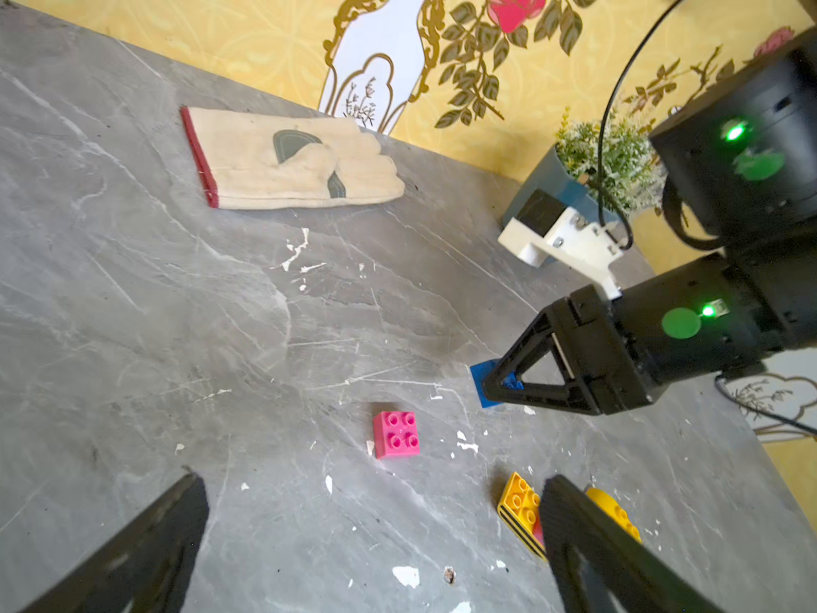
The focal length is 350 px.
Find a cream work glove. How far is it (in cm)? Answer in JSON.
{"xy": [294, 159], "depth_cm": 39.3}
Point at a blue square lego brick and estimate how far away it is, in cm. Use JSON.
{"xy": [480, 374], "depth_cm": 25.7}
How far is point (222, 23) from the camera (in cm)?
40.6
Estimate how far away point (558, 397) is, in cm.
21.0
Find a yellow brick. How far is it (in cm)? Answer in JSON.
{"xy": [520, 503], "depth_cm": 28.7}
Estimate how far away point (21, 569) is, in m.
0.175
